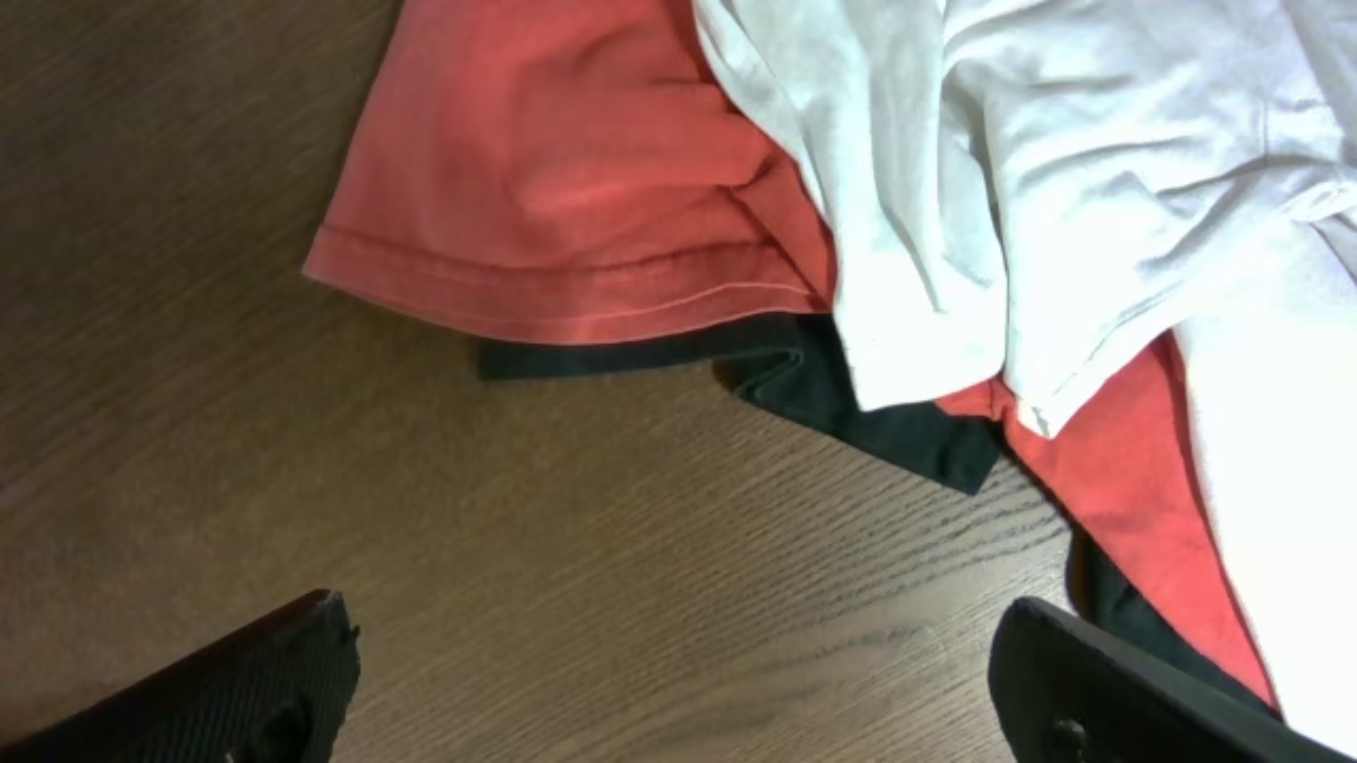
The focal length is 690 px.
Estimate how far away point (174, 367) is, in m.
0.207
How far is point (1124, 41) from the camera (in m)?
0.171
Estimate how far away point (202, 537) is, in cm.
21.0
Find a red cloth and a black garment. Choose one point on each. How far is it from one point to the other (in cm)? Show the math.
Red cloth: at (573, 208), depth ≈ 19.6 cm
Black garment: at (774, 352), depth ≈ 19.5 cm
Offset in the image plane ≈ 7.0 cm
Depth offset = 19.6 − 19.5 = 0.1 cm
Distance = √(offset in the image plane² + depth offset²) = √(7.0² + 0.1²) = 7.0 cm
